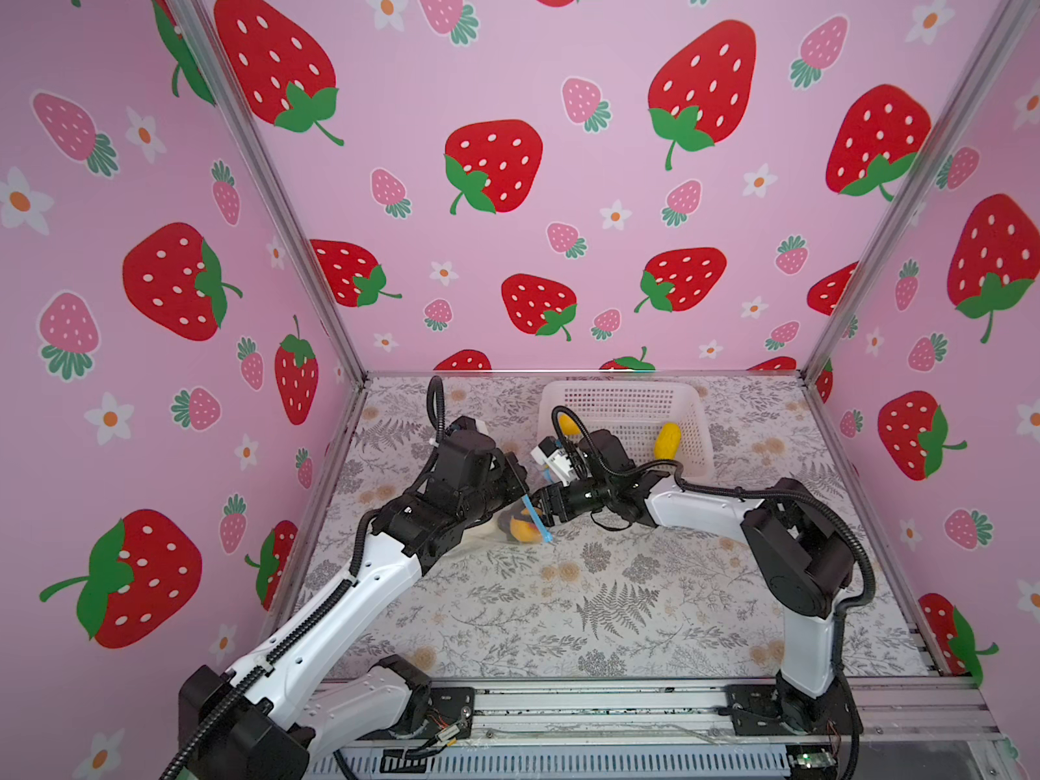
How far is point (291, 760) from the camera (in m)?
0.42
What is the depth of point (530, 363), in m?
1.26
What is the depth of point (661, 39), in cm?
74.4
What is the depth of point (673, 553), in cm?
93.3
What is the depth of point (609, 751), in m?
0.73
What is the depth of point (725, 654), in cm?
81.3
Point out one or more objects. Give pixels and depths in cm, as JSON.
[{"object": "aluminium rail base", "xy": [901, 729], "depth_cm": 74.0}]
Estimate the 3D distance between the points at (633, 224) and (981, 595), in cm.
85.1
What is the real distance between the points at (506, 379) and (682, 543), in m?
0.60
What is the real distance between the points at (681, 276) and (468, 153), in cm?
51.1
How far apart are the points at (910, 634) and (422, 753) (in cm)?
85.1
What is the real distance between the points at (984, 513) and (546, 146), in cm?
96.0
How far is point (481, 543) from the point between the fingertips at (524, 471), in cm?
23.7
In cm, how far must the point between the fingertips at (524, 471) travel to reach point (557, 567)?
24.7
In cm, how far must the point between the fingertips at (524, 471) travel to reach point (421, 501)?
24.8
